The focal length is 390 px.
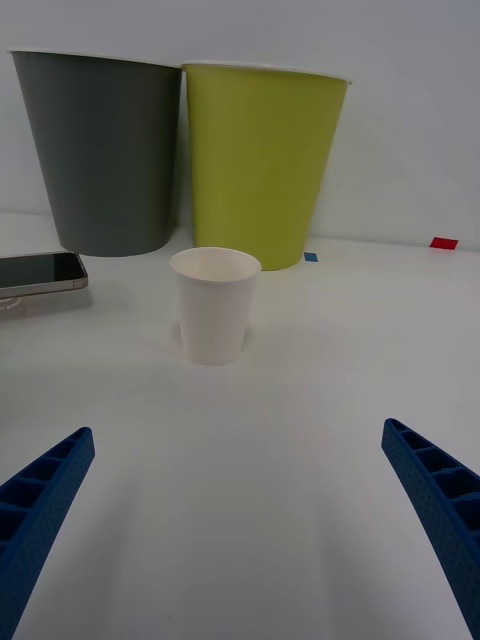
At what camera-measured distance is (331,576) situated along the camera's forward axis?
190mm

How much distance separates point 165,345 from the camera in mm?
354

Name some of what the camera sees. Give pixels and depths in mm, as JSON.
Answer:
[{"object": "smartphone", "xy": [38, 272], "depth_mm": 379}, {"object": "white paper cup", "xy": [214, 302], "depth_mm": 290}, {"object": "gray bin", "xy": [105, 151], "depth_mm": 454}, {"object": "light green bin", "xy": [260, 161], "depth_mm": 445}]

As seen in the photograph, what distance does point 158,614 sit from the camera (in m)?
0.171

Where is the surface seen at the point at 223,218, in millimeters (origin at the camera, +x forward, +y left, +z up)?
(494, 19, 129)

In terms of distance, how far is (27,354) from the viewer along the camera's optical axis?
326 millimetres

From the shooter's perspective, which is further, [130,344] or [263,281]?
[263,281]

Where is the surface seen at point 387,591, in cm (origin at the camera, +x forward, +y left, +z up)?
(18.6, -7.1, -13.0)

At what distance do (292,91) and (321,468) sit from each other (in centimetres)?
36.5

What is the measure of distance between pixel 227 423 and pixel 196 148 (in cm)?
34.8

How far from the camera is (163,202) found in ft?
1.779

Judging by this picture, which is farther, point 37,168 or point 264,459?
point 37,168

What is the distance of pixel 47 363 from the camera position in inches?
12.51

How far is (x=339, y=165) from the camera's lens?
0.617m

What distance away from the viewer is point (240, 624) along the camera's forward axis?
17.0 centimetres

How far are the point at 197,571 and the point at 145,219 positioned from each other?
17.23 inches

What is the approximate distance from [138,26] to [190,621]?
0.658 meters

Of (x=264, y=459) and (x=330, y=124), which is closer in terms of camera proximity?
(x=264, y=459)
